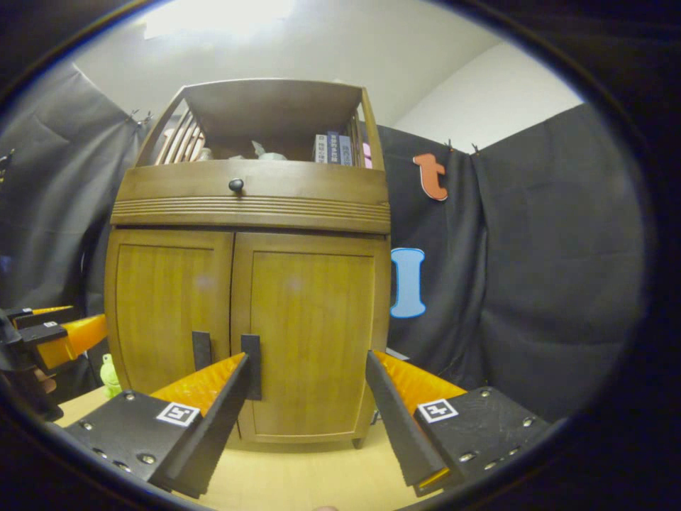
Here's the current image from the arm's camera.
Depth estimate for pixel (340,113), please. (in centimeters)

67.6 centimeters

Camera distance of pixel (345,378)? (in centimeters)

37.4 centimeters

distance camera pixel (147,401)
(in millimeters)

52 millimeters

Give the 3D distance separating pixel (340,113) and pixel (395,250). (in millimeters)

628 millimeters

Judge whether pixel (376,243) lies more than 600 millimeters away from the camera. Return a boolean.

false

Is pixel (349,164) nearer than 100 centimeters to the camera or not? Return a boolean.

true

